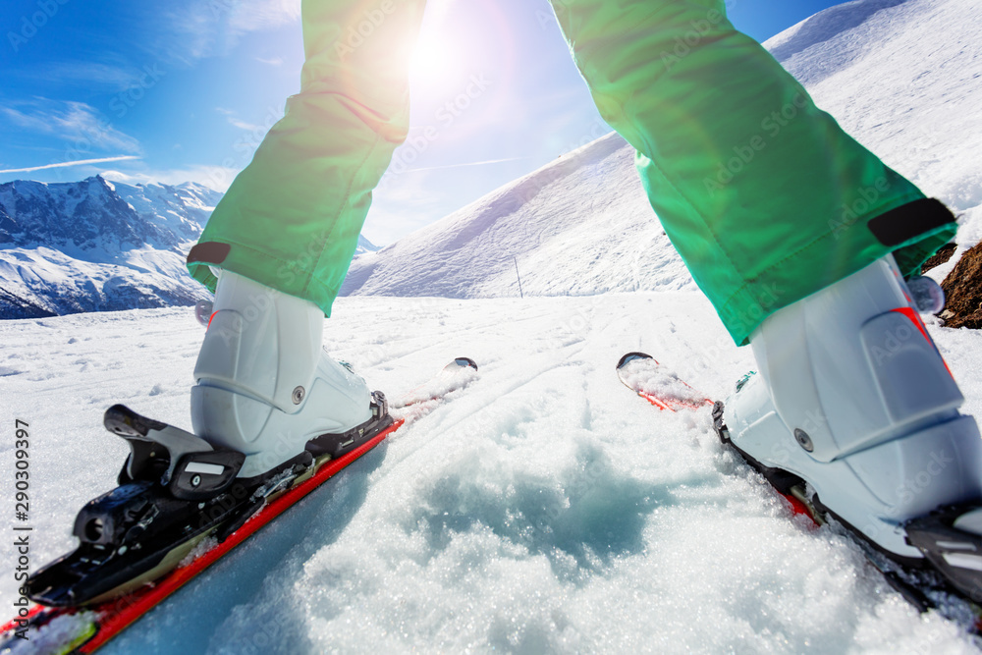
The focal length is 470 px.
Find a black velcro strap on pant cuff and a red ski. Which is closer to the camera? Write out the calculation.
Black velcro strap on pant cuff: at (909, 221), depth ≈ 44.7 cm
Red ski: at (658, 384), depth ≈ 102.6 cm
Comparison: 44.7 < 102.6
Answer: black velcro strap on pant cuff
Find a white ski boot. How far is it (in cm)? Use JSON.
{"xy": [274, 380], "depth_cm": 61.8}
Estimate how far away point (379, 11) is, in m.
0.67
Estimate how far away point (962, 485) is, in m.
0.45
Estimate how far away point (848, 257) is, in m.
0.46
